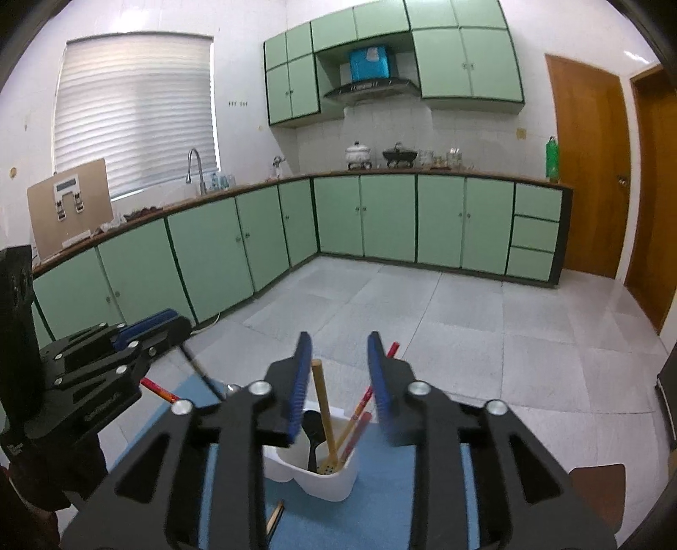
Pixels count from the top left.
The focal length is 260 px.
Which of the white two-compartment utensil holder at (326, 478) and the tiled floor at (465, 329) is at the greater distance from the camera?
tiled floor
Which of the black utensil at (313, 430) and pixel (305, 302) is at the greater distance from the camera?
pixel (305, 302)
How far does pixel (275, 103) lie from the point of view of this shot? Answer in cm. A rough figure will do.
207
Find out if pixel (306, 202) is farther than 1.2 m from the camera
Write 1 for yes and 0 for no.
1
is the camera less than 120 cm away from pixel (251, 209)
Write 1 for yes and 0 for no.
0
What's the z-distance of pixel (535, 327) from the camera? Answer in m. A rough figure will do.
1.15
